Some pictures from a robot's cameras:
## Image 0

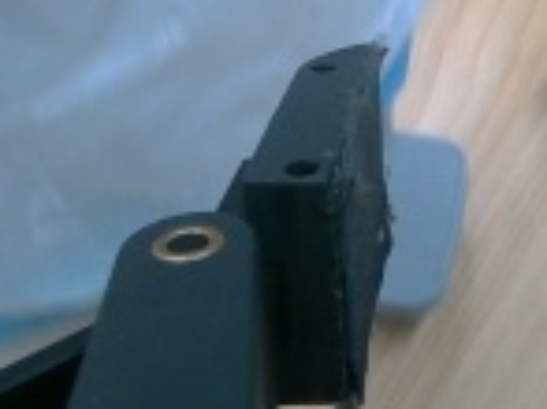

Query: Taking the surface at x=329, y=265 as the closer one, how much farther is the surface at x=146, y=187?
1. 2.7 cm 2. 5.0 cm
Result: 2
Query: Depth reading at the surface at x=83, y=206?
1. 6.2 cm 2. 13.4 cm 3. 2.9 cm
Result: 2
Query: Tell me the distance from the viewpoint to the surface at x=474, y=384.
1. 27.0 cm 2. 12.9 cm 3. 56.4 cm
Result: 1
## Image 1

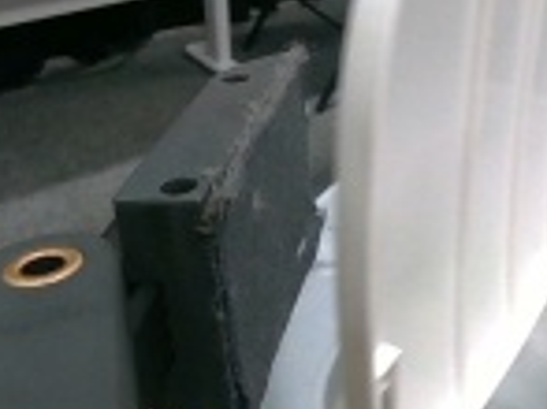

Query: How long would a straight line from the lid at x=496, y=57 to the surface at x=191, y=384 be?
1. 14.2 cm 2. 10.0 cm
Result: 2
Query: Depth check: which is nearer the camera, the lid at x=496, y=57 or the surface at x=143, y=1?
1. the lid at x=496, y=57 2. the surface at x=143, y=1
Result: 1
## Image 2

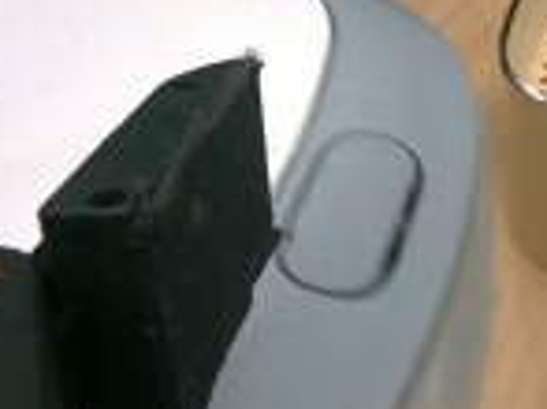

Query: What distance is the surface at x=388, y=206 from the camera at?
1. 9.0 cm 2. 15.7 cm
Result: 2
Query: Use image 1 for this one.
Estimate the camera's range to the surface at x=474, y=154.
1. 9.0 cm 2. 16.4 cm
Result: 2
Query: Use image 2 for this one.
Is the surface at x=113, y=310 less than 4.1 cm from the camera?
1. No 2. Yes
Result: 1
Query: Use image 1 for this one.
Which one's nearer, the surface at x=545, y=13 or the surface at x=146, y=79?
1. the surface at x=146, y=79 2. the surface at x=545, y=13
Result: 2
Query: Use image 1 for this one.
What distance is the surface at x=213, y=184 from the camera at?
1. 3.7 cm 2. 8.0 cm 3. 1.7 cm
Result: 2
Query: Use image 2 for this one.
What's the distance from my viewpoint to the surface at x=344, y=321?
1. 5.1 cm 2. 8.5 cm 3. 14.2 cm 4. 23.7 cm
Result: 3
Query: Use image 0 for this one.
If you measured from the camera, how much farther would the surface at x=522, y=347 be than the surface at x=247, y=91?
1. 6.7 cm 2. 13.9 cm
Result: 2
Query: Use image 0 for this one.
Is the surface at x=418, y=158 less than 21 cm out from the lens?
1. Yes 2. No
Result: 2
